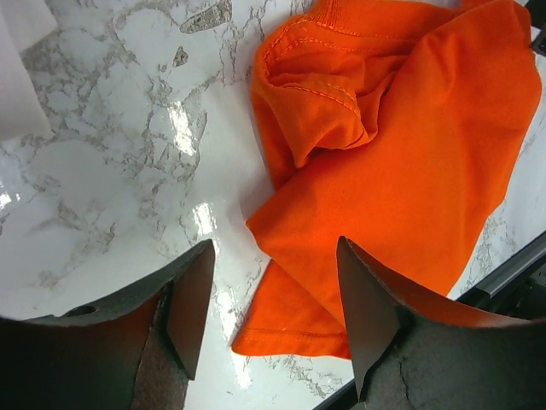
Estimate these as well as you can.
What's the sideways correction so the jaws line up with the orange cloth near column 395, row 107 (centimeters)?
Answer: 6.4 cm to the right
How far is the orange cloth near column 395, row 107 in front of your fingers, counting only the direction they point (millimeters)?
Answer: approx. 73 mm
